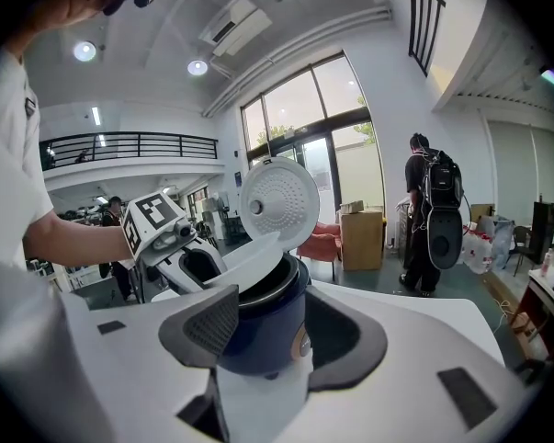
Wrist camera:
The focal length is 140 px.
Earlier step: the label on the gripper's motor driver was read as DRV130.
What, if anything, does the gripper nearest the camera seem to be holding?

It doesn't seem to be holding anything, though a dark blue rice cooker can be seen between its jaws.

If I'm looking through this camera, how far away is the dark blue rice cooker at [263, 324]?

0.6 feet.

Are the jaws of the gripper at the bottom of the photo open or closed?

Open

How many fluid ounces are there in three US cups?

There are 24 US fluid ounces in three US cups.

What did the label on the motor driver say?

DRV130

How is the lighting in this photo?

Bright, with daylight and ceiling lights

